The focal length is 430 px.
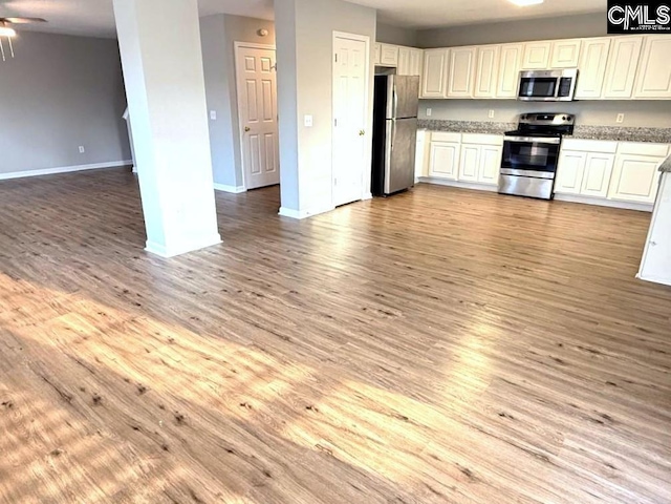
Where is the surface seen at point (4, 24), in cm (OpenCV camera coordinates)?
(-412, -283, 540)

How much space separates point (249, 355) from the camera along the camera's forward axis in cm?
248

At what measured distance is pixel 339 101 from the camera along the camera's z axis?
537 centimetres

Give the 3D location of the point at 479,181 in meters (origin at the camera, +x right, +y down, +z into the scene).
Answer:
(2.26, -1.11, 6.81)

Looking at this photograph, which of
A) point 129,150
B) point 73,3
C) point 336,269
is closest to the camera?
point 336,269

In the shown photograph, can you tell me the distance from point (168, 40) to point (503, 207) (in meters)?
4.46

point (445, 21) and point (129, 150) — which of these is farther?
point (129, 150)

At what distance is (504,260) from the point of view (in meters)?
3.95

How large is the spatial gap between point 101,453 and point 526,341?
230cm

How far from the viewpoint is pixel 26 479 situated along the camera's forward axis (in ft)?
5.44

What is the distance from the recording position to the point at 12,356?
2457 mm

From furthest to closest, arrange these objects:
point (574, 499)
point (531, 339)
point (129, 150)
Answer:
point (129, 150), point (531, 339), point (574, 499)

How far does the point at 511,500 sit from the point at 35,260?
413cm

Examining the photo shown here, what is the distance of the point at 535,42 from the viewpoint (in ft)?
19.6

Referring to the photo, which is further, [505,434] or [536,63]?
[536,63]

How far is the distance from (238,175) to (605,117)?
5.25 meters

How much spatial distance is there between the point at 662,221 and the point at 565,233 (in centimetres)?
139

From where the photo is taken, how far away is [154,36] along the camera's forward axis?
3.44 metres

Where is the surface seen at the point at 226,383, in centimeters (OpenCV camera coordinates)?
(-56, 68, 223)

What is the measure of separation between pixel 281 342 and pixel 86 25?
6.76 metres

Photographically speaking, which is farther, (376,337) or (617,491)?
(376,337)

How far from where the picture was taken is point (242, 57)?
19.9 feet

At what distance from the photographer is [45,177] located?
764cm
